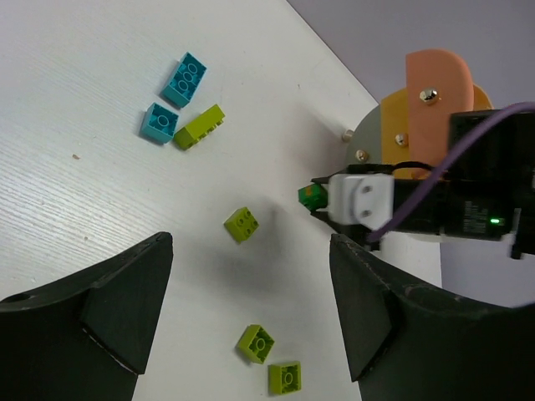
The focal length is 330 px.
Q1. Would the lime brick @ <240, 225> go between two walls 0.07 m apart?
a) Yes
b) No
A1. a

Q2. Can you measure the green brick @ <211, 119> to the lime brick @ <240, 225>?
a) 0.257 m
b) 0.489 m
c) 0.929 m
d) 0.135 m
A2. d

